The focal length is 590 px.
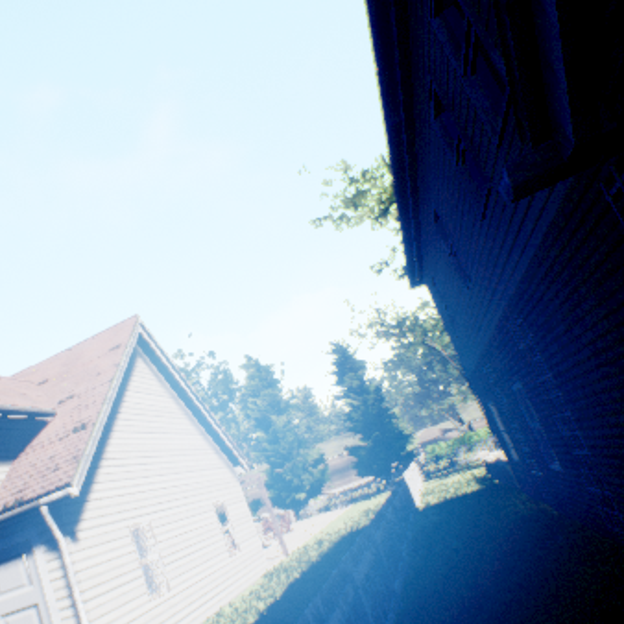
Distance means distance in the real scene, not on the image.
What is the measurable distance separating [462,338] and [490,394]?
5.18 ft

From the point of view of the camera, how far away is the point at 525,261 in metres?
7.21

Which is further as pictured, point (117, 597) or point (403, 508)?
point (403, 508)

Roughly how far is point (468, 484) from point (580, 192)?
2267 cm

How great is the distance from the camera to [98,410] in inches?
441

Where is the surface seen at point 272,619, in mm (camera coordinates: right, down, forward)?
(-682, 5330, 9696)

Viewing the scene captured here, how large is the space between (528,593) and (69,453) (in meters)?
7.62

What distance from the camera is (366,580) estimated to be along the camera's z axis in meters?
7.16

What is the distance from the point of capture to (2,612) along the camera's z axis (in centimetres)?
921

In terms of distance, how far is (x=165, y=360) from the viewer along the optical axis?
16.2 meters

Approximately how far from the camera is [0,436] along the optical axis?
10.8 metres

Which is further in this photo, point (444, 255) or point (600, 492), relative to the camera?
point (444, 255)

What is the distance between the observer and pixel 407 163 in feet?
37.3

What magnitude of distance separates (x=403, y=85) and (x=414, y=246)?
725 centimetres

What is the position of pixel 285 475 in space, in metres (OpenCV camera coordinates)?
(-2.17, 12.66, 44.45)

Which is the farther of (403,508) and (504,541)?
(403,508)

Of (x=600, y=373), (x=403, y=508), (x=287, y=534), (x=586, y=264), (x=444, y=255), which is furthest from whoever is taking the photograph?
(x=287, y=534)

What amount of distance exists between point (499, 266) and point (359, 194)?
1197 inches

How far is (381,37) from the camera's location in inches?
307

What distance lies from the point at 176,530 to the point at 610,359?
1052 centimetres

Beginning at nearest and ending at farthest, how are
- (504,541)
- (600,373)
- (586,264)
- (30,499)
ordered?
1. (586,264)
2. (600,373)
3. (30,499)
4. (504,541)

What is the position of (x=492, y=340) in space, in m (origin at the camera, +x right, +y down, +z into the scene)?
(3.16, 0.62, 11.58)

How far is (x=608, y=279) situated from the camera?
5123mm
